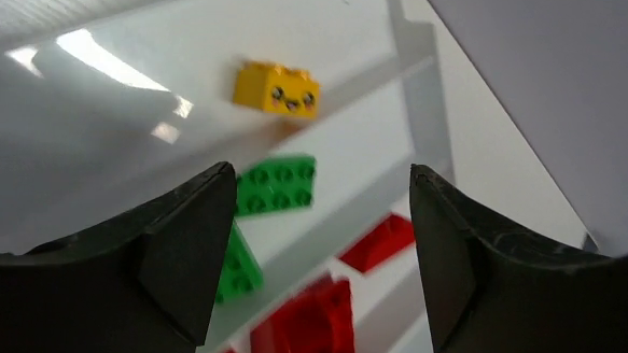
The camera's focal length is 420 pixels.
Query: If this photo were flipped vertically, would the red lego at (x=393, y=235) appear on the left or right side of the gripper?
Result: right
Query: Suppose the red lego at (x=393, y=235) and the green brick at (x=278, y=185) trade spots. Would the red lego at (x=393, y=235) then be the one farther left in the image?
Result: yes
